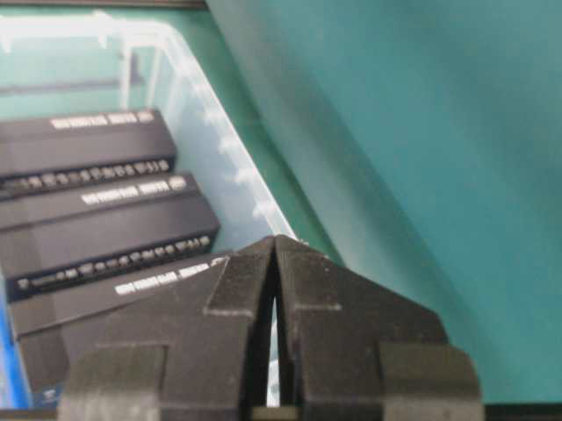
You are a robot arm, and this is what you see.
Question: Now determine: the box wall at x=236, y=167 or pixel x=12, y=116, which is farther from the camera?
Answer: I'd go with pixel x=12, y=116.

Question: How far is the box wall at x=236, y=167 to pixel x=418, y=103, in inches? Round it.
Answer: The distance is about 8 inches.

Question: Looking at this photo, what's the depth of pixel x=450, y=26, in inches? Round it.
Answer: It's 18 inches away.

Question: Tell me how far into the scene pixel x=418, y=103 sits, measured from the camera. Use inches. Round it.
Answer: I'd say 20 inches.

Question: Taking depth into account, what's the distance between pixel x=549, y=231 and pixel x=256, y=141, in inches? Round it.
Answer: The distance is about 14 inches.

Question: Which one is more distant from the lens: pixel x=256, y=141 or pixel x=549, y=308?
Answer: Farther: pixel x=256, y=141

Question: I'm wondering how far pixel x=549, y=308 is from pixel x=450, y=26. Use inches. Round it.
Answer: Close to 9 inches.

